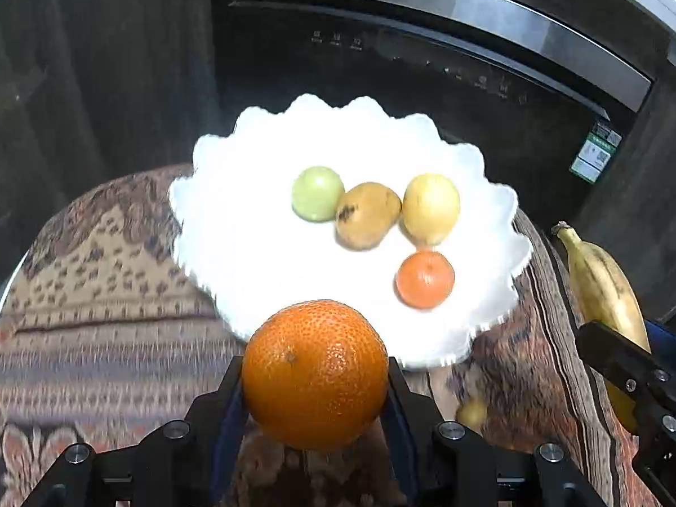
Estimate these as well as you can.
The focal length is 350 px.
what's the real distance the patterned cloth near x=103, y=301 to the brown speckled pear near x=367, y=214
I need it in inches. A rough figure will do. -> ~9in
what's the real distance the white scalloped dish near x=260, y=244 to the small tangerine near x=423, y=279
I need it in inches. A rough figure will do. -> ~5in
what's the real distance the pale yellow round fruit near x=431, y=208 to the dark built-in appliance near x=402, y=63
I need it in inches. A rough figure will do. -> ~9in
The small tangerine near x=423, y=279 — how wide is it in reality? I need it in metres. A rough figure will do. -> ~0.05m
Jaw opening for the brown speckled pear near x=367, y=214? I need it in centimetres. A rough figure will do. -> ~5cm
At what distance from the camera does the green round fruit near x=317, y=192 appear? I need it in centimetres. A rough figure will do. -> ~29cm
